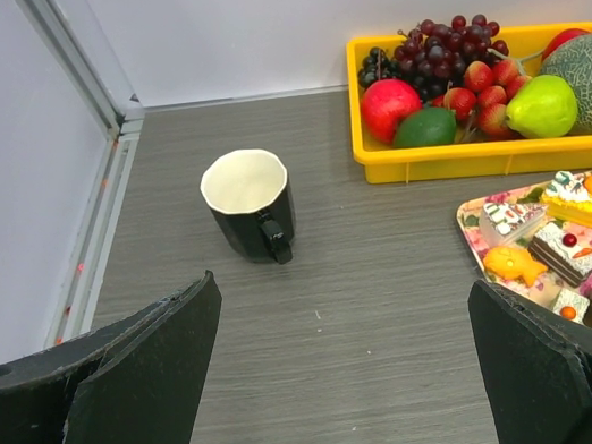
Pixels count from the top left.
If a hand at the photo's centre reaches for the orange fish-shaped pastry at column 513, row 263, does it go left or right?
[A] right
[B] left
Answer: A
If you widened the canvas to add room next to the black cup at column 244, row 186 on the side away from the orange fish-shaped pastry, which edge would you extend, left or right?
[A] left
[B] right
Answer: A
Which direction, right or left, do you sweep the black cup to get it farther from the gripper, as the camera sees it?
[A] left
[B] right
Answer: A
